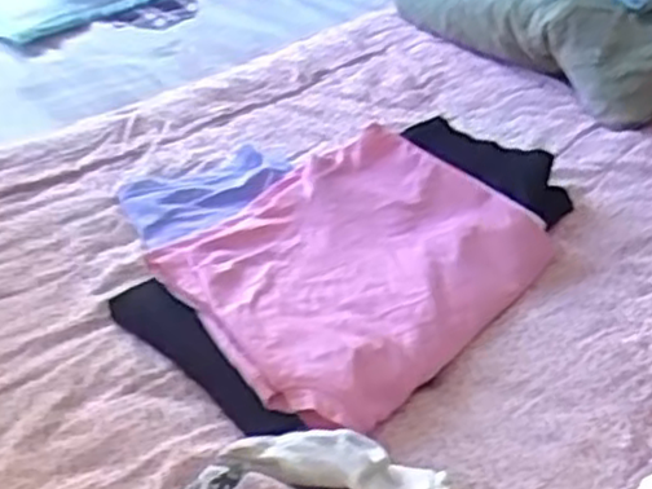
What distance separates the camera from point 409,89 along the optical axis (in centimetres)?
124.3

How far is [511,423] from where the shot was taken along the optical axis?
723 millimetres

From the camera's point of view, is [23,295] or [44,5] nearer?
[23,295]

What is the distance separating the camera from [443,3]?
4.326ft

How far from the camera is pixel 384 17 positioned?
1457 millimetres

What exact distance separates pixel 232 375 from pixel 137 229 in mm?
273

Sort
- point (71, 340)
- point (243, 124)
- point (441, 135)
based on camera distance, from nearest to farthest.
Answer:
point (71, 340)
point (441, 135)
point (243, 124)

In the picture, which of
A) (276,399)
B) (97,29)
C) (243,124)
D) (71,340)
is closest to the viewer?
(276,399)

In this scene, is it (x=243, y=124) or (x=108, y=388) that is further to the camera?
(x=243, y=124)

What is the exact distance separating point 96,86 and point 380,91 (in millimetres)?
402

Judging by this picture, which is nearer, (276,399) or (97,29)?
(276,399)

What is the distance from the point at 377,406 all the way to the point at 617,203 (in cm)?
44.2

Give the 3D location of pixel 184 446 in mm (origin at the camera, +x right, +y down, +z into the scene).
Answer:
(-111, 159, 691)

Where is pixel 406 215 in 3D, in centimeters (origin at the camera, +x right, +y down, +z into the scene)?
(8.4, -3.0, 91.2)

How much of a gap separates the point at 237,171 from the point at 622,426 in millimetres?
542

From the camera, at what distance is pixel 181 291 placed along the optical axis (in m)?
0.811

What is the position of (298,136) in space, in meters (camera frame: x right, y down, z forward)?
(-0.035, -0.139, 1.138)

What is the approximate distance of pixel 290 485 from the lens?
0.625m

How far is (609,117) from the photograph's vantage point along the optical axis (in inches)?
44.83

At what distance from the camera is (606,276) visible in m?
0.889

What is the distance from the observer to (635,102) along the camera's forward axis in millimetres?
1134

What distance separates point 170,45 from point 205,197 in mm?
471

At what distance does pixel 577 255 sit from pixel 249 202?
352 millimetres
